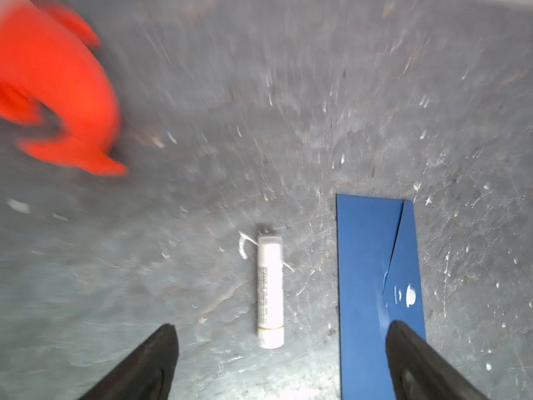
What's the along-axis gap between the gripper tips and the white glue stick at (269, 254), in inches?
About 5.3 inches along the axis.
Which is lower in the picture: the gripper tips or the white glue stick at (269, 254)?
The gripper tips are lower in the picture.
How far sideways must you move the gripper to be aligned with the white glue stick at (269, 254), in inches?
It's 0.4 inches left.
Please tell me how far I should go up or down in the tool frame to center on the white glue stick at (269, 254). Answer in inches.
The gripper should go 2.7 inches down.
